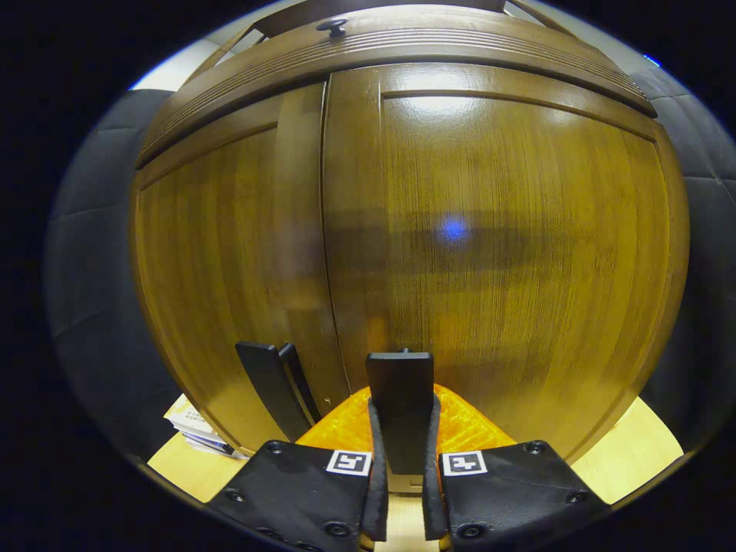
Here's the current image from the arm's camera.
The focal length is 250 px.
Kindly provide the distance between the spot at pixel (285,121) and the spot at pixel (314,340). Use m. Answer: 0.156
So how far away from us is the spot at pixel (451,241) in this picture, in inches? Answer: 4.5
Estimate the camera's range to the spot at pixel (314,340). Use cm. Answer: 14.4
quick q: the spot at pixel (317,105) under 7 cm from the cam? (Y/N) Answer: N.
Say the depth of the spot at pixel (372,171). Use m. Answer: 0.115
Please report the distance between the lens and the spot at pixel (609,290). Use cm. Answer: 9.6
